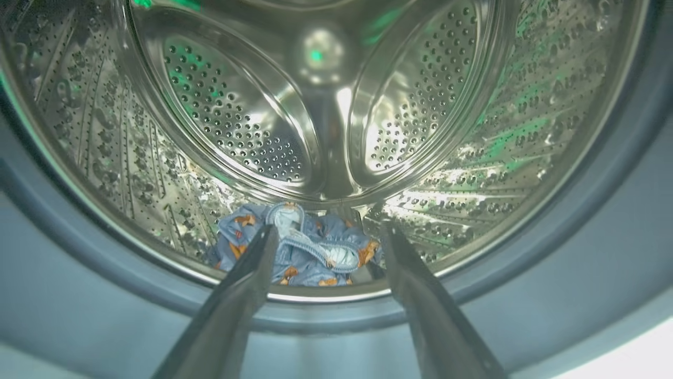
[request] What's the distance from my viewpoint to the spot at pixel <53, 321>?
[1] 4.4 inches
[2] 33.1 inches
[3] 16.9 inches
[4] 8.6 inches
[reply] 1
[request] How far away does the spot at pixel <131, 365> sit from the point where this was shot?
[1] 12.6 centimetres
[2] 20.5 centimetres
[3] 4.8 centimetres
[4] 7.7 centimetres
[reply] 1
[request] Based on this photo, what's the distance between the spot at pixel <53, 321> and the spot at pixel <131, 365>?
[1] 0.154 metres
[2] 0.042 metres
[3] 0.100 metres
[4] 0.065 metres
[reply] 2
